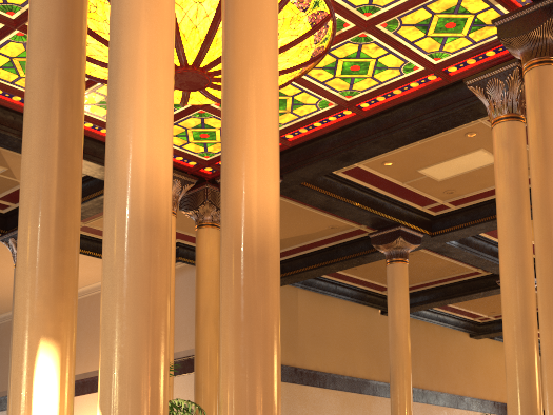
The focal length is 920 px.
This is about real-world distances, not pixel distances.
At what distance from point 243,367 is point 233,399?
19 centimetres

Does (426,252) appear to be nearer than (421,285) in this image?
Yes

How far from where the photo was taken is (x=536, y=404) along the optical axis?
8.92 metres

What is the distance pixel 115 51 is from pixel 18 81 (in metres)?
6.19

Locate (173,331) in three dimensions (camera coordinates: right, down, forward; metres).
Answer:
(-1.34, 1.63, 12.04)

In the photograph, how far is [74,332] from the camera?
5.18m

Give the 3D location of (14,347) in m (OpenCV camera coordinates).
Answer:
(-1.45, 0.78, 5.08)

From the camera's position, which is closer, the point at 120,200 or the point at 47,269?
the point at 120,200

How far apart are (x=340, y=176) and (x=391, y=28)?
400 cm

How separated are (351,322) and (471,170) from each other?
7031 mm

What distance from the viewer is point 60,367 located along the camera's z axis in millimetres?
5018

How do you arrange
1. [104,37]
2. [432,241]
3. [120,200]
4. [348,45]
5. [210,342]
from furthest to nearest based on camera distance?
[432,241]
[210,342]
[348,45]
[104,37]
[120,200]

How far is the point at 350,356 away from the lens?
19.5 metres

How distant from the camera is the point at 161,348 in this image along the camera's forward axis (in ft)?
14.8

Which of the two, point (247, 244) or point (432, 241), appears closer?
point (247, 244)

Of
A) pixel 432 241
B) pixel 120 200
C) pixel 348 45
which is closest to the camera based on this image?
pixel 120 200

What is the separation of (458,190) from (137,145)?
10.1 m

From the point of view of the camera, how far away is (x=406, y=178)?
13799mm

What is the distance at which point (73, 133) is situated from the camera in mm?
5521

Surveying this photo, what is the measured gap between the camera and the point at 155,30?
5.05 meters

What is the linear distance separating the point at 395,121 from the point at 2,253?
888cm

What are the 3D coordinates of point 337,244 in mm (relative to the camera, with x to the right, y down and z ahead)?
(1118, 685, 16651)

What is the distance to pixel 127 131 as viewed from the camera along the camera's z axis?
4.82 metres
